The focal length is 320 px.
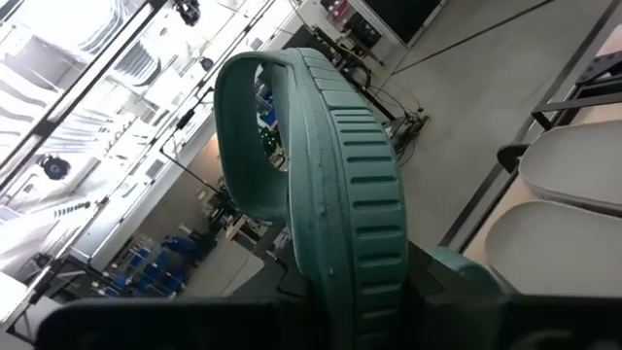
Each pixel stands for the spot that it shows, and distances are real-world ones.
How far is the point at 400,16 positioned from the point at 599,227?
17.852ft

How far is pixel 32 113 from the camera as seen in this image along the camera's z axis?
7.965ft

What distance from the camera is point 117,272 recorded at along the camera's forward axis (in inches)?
167.21

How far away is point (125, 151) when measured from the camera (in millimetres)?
4188

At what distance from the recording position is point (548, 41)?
2286mm

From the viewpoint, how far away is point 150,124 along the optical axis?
4226mm

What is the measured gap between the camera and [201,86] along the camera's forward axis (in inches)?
171.26

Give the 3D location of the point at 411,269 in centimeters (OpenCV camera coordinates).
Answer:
(2.1, 2.0, 6.9)

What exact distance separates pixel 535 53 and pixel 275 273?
296.0 cm

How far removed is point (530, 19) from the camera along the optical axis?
8.799 ft

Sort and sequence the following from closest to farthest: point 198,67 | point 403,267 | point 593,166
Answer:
point 403,267
point 593,166
point 198,67

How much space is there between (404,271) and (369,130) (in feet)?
0.108

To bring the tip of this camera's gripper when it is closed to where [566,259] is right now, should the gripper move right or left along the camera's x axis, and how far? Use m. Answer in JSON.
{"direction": "right", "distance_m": 0.168}

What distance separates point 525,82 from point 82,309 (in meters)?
2.755

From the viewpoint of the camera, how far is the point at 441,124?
110.51 inches

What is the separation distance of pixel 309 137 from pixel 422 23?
5734mm

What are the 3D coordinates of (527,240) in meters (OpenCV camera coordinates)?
(0.172, 0.051, 0.251)

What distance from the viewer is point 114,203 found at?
4.234 meters

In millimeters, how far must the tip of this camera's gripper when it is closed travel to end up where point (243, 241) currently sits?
2999

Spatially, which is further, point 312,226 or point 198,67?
point 198,67

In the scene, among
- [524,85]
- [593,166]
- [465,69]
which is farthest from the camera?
[465,69]

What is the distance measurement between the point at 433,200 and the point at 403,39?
3.708 m

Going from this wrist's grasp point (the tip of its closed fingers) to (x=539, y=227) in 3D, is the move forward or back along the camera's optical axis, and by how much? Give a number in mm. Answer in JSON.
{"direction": "forward", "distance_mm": 140}

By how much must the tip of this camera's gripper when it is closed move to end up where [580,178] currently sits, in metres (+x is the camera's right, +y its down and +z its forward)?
(0.202, -0.019, 0.138)

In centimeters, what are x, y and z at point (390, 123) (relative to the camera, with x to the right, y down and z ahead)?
(82.8, -58.6, 341.8)

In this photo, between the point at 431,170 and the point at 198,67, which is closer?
the point at 431,170

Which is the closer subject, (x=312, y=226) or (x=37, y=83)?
(x=312, y=226)
